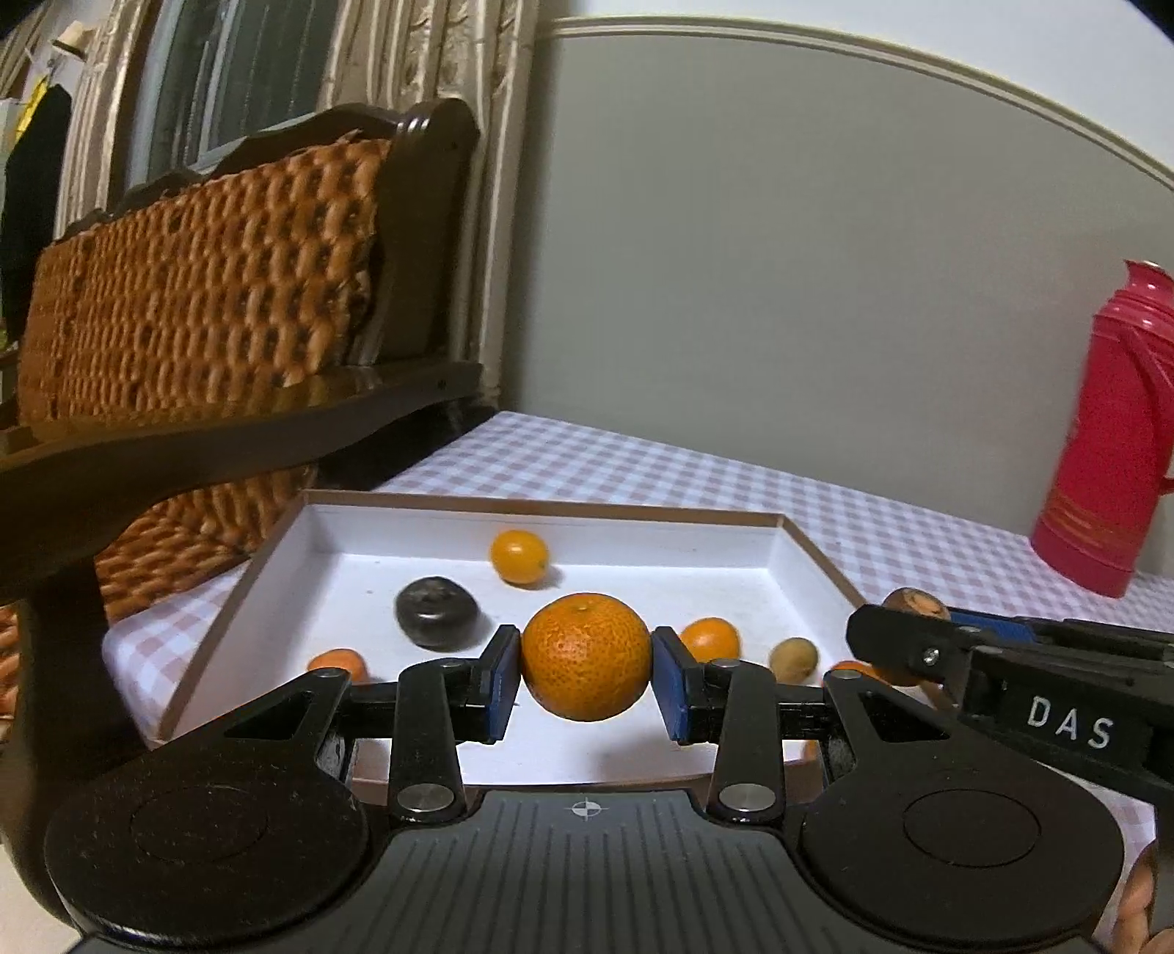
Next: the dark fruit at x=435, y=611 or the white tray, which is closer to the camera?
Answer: Closer: the dark fruit
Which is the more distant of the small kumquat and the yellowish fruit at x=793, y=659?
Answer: The small kumquat is further away.
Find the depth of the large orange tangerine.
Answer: 133 mm from the camera.
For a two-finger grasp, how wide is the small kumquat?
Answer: It measures about 36 mm.
